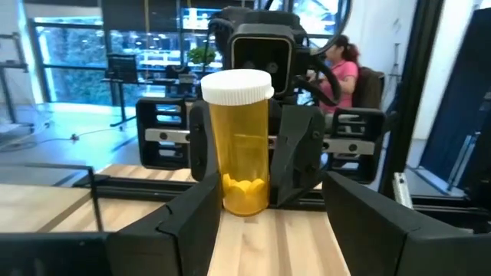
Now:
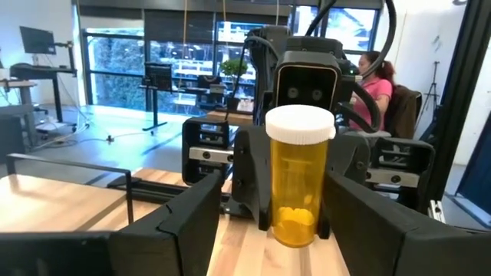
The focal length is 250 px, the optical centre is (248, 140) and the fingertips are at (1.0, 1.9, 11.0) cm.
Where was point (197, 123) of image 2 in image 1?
[152, 103]
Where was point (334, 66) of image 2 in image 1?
[287, 36]
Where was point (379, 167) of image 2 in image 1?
[337, 137]
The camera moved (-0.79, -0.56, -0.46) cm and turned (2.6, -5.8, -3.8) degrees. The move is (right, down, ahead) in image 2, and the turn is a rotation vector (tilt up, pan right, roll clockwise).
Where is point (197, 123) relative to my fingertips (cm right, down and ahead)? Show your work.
Match in image 1: (152, 103)
Lens distortion: small, but the parallax is too slight for a reliable depth
Estimated depth ~ 20.2 cm
Right of the camera = (x - centre x) * depth / focal length = (197 - 248) * 20.2 / 250 = -4.1 cm
Down from the camera = (y - centre y) * depth / focal length = (123 - 140) * 20.2 / 250 = -1.4 cm
From the fingertips = (right, down, depth) - fingertips = (-4.1, -1.4, 20.2) - (1.0, 1.9, 11.0) = (-5.1, -3.3, 9.2) cm
Would closing now pinch that exact spot? no
